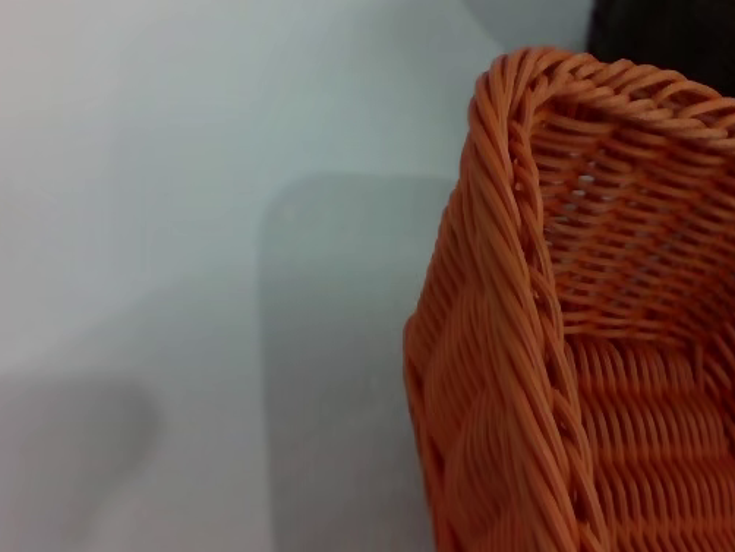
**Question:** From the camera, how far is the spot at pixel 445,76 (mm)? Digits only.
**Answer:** 392

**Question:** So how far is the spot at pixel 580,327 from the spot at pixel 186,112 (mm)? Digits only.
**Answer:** 170

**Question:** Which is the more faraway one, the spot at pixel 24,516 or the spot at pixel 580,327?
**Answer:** spot at pixel 580,327

